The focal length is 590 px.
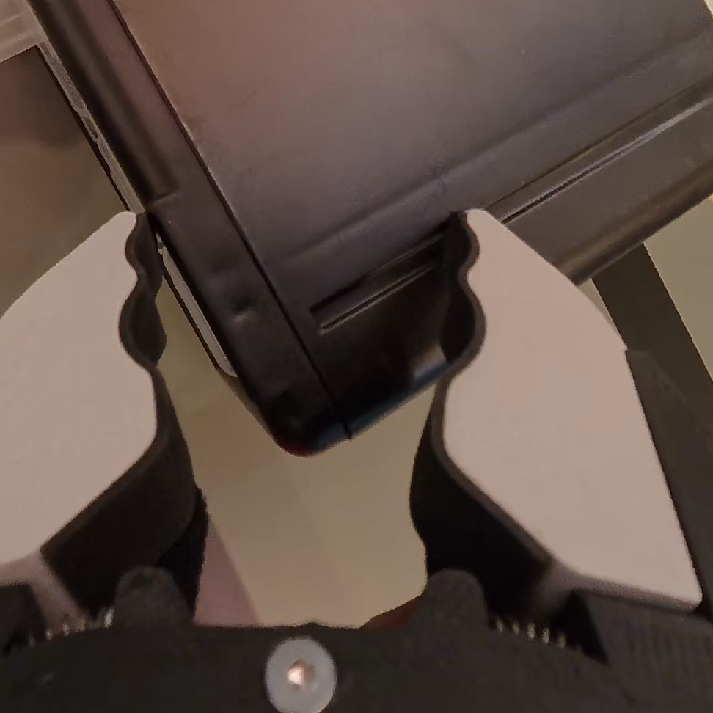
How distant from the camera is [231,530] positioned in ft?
1.13

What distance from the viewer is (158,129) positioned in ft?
0.39

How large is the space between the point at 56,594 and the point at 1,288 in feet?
0.96

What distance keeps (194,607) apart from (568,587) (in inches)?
12.37

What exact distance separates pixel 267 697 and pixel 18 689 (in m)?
0.02

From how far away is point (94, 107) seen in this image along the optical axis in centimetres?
11.9

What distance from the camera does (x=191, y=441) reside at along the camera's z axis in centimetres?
33.4

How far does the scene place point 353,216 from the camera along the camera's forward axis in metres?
0.13

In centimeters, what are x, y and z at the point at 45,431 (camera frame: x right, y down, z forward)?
(-4.0, 0.9, 7.3)

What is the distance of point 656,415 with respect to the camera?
0.283 feet

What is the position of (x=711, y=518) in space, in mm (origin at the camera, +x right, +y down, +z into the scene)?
(39, 17, 75)

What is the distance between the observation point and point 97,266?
10.1cm

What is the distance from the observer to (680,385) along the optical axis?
42.9 centimetres

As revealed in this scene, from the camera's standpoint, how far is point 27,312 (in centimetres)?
9.0

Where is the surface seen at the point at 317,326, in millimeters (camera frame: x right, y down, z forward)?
(-10, -8, 132)
